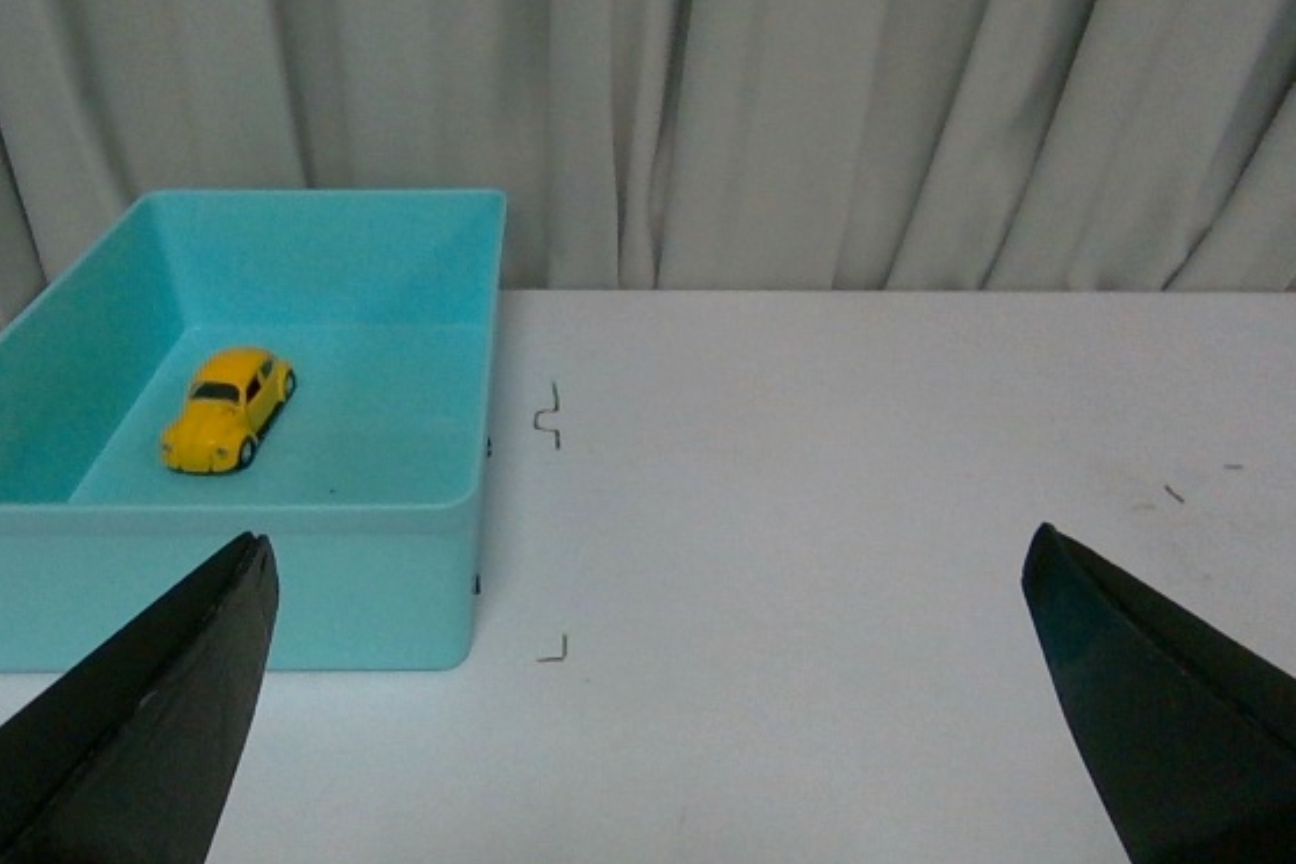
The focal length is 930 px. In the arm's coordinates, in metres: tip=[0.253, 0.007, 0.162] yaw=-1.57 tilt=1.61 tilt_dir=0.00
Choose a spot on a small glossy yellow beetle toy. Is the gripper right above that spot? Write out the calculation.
Small glossy yellow beetle toy: at (228, 409)
Where the gripper would land: below the picture
Offset right in the picture ≈ -0.174 m
Offset up in the picture ≈ 0.340 m
Picture right, in the arm's axes = (cos(yaw), sin(yaw)) = (cos(-1.57), sin(-1.57)) = (0.001, -1.000)
Picture up, in the arm's axes = (-sin(yaw), cos(yaw)) = (1.000, 0.001)
Move = offset right * picture right + offset up * picture up = -0.174 * (0.001, -1.000) + 0.340 * (1.000, 0.001) = (0.340, 0.174) m
Target = tip + move = (0.253, 0.007) + (0.340, 0.174) = (0.593, 0.181) m
Distance to move = sqrt(0.340^2 + 0.174^2) = 0.382 m
Lined up (within 0.02 m)? 0.382 >= 0.02, so no
